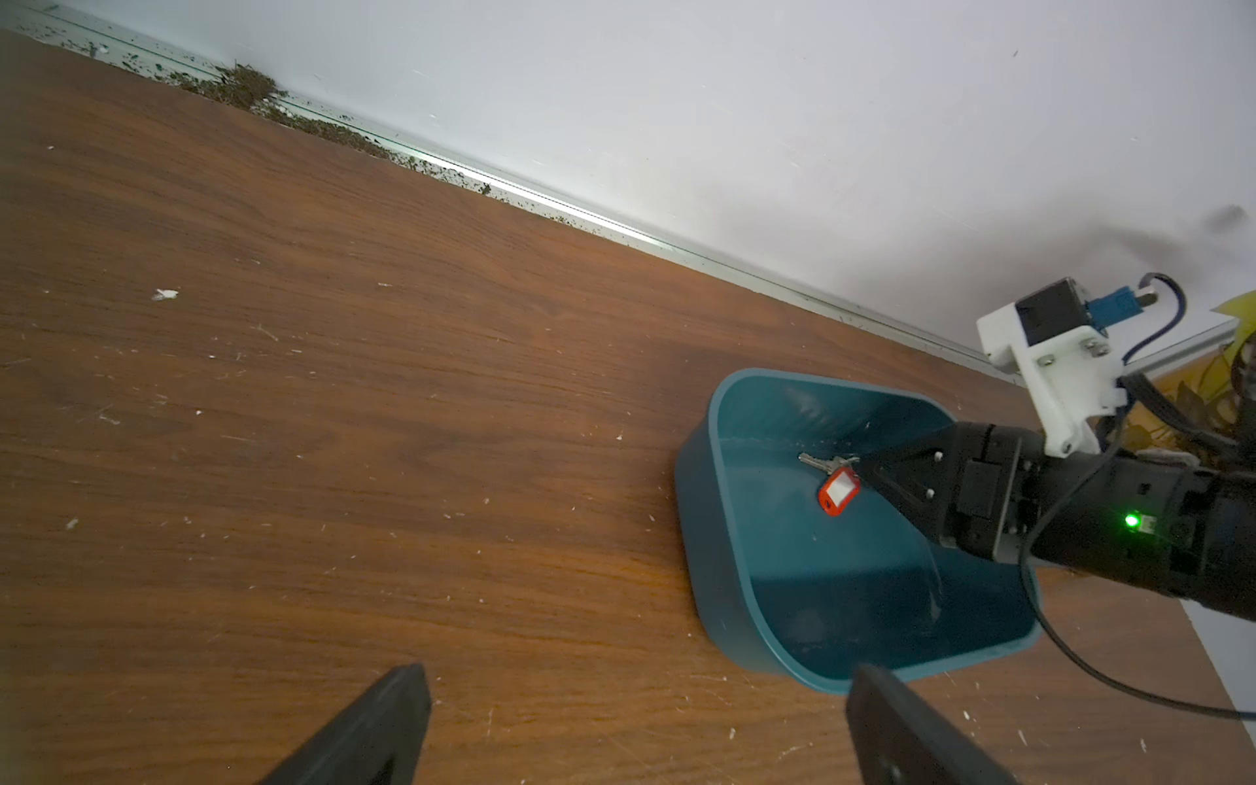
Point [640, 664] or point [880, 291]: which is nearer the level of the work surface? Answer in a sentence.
The one that's lower is point [640, 664].
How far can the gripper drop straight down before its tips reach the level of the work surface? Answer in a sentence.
The tool tip's height over the work surface is 0.141 metres.
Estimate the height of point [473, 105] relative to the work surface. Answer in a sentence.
Point [473, 105] is 0.034 metres above the work surface.
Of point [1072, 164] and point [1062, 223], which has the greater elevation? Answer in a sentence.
Of point [1072, 164] and point [1062, 223], point [1072, 164] is higher.
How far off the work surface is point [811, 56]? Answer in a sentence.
Relative to the work surface, the height of point [811, 56] is 0.154 metres.
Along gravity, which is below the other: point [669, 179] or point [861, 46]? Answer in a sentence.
Of point [669, 179] and point [861, 46], point [669, 179] is lower.
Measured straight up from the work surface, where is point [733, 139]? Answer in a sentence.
Relative to the work surface, the height of point [733, 139] is 0.090 metres.
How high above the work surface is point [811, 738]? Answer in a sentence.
Point [811, 738] is 0.000 metres above the work surface.
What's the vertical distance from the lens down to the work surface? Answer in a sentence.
The camera is 0.240 metres above the work surface.
